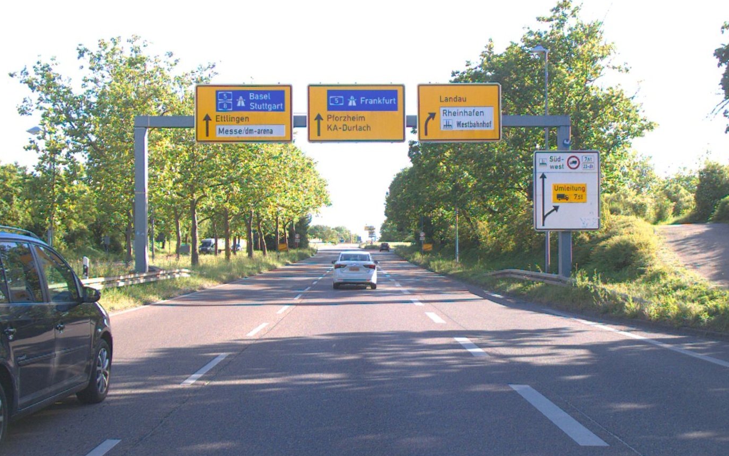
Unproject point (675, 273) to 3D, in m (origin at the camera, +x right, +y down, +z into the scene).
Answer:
(8.24, 1.15, 22.74)

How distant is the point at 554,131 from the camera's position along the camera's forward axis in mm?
38787

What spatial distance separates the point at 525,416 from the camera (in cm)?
825

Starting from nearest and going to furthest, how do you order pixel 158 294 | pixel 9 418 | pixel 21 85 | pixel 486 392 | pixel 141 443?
1. pixel 9 418
2. pixel 141 443
3. pixel 486 392
4. pixel 158 294
5. pixel 21 85

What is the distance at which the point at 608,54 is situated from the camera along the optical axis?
3361cm

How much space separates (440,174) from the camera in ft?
197

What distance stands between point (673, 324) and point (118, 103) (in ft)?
81.6

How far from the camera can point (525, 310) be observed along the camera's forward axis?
932 inches

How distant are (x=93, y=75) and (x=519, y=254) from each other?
84.4 ft

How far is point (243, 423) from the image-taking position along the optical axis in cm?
778

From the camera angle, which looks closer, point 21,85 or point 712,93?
point 712,93

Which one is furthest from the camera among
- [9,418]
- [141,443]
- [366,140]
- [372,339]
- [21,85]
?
[21,85]

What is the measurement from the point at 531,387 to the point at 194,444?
475 cm

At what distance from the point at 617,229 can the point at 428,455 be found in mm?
28029

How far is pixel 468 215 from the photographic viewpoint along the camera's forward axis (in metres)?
70.2

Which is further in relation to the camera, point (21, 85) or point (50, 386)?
point (21, 85)

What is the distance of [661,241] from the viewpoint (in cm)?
2974

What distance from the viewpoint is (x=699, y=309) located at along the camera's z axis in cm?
1789

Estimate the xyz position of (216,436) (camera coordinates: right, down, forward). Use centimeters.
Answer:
(-124, 166, 720)

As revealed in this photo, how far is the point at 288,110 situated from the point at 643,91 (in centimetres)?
1433

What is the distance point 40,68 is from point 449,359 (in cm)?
3013

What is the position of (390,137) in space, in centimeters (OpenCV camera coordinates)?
(93, -307, 3071)

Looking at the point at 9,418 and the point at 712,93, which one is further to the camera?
the point at 712,93
